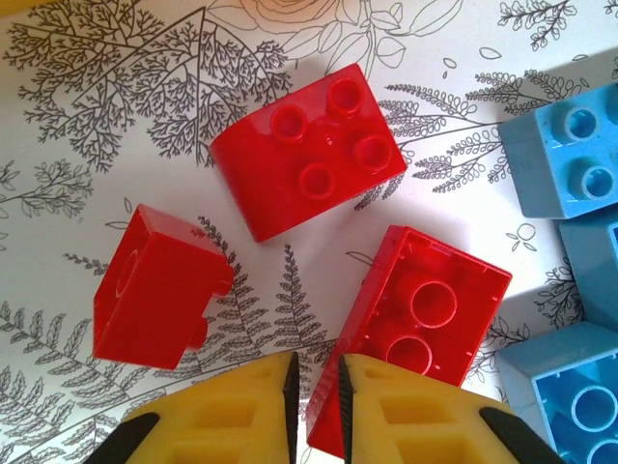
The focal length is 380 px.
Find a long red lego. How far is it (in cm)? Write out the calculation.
Pixel: (428, 300)
Opposite edges: (343, 329), (461, 382)
Span in pixels = √((461 - 343)² + (382 - 329)²) = 129 px
Real span ≈ 3.6 cm
Distance from the camera = focal length · real span / span in pixels = 380 · 3.6 / 129 = 10.6 cm
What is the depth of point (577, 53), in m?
0.119
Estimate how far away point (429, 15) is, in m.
0.116
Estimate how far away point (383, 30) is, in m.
0.116
